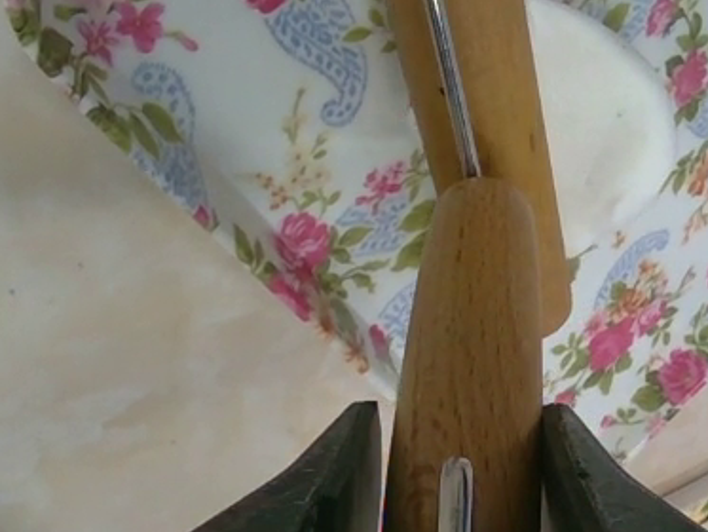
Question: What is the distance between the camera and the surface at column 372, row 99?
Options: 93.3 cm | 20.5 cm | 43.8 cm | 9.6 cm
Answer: 20.5 cm

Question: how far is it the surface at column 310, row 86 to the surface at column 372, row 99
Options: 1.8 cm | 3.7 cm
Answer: 1.8 cm

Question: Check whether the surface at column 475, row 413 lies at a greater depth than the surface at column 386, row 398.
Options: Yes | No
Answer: No

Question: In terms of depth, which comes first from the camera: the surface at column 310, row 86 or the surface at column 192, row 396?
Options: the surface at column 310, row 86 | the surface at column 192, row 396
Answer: the surface at column 310, row 86

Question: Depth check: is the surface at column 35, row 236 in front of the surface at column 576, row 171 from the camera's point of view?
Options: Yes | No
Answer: Yes

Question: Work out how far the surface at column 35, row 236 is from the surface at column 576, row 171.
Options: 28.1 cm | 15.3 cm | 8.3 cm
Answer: 15.3 cm

